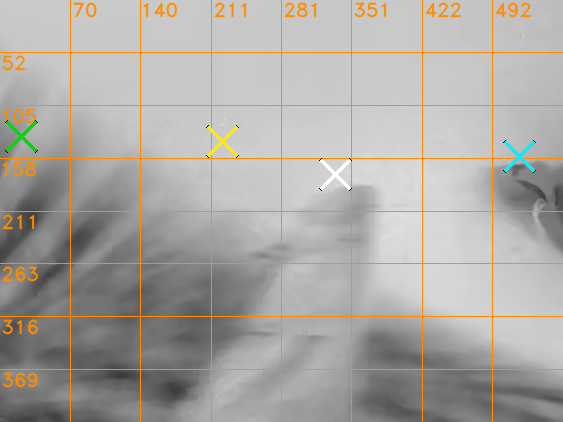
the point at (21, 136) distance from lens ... 0.51 meters.
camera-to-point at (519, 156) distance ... 0.61 meters.
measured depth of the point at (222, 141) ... 0.55 meters.
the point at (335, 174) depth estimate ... 0.58 meters.
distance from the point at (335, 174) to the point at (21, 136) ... 0.22 meters.
